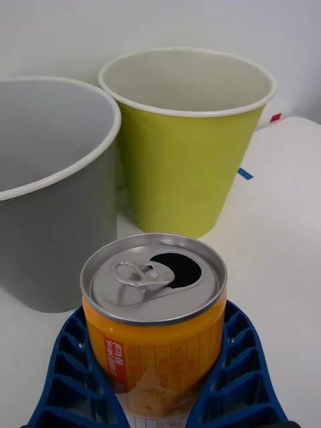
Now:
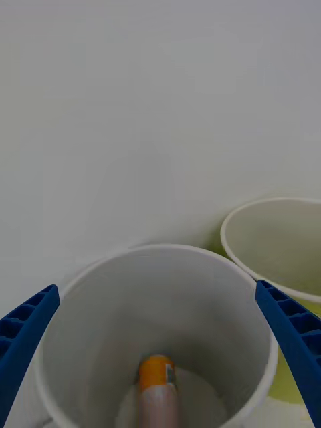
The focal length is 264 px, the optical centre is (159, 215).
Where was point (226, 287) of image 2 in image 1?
[95, 117]
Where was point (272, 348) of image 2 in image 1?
[104, 140]
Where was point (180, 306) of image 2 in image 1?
[63, 151]
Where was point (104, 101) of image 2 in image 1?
out of view
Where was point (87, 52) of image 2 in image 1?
out of view
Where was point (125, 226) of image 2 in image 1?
out of view
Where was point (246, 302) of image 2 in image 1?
[107, 124]
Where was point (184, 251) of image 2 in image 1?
[55, 83]
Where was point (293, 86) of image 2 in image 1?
out of view
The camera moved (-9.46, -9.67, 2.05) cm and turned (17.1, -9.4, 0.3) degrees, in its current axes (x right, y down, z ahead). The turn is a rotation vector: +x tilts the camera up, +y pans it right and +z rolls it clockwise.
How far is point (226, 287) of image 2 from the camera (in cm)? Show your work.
Match in image 1: (95, 117)
Lens distortion: small
Without the rotation = (95, 117) rotated by (-17.1, 9.4, -0.3) degrees = (142, 202)
Parallax in y = 202 - 287 = -85 px
Pixels from centre = 202 - 215 = -13 px
Depth = (focal length · move down - pixels from centre · move ahead) / parallax = (264 · (-9.67) - (-13) · 2.05) / (-85) = (-2552.88 - (-26.65)) / (-85) = -2526.23 / (-85) = 29.7 cm
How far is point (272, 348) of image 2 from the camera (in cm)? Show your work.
Match in image 1: (104, 140)
Lens distortion: small
Without the rotation = (104, 140) rotated by (-17.1, 9.4, -0.3) degrees = (149, 222)
Parallax in y = 222 - 348 = -126 px
Pixels from centre = 222 - 215 = 7 px
Depth = (focal length · move down - pixels from centre · move ahead) / parallax = (264 · (-9.67) - 7 · 2.05) / (-126) = (-2552.88 - 14.35) / (-126) = -2567.23 / (-126) = 20.4 cm
